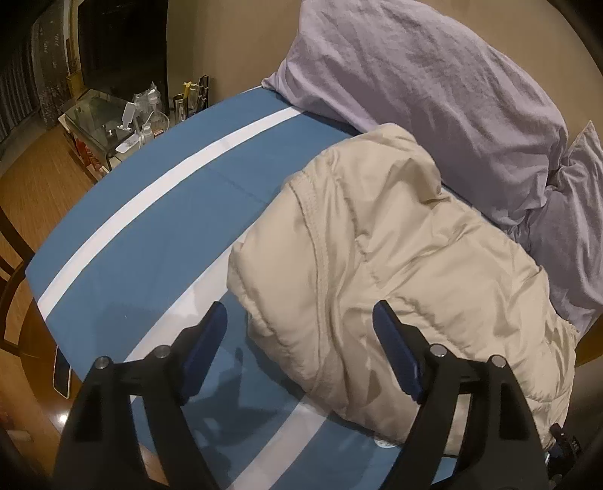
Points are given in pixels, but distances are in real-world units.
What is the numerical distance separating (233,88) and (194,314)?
0.760m

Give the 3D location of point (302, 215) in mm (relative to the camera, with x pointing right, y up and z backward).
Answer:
(1, 18, -136)

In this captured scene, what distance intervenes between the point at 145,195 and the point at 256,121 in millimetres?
205

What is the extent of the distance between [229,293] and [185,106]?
77.4 cm

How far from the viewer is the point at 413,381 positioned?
0.202 ft

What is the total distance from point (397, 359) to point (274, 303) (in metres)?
0.070

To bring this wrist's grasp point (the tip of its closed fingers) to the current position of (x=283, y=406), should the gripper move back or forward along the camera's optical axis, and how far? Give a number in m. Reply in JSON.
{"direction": "forward", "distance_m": 0.023}

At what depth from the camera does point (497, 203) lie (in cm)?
32.5

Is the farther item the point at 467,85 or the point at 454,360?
the point at 467,85

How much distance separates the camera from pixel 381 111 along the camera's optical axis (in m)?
0.324

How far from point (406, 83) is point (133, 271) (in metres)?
0.442

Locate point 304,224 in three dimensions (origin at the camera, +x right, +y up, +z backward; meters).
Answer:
(0.002, 0.013, -0.135)

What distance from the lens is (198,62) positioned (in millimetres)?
579

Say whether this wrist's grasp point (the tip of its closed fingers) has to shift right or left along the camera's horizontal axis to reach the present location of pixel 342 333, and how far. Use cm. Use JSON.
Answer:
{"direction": "right", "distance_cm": 2.5}

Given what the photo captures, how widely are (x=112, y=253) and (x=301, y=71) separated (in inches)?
16.11

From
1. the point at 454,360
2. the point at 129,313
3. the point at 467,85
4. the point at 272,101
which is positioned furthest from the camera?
the point at 272,101

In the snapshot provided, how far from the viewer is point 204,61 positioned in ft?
1.875

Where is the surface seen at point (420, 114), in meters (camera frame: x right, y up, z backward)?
(0.193, 0.211, -0.292)

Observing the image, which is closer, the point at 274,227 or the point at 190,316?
the point at 274,227

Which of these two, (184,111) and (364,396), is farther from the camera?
(184,111)

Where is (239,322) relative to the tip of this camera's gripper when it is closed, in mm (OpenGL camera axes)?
(-51, -30, -53)

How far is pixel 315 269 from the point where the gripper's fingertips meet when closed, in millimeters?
23

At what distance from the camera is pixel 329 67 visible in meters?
0.307

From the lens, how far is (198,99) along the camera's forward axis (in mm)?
640

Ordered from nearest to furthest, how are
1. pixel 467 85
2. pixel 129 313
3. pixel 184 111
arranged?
pixel 129 313 → pixel 467 85 → pixel 184 111

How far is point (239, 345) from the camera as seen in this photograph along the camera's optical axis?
174mm

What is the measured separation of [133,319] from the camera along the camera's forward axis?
0.163m
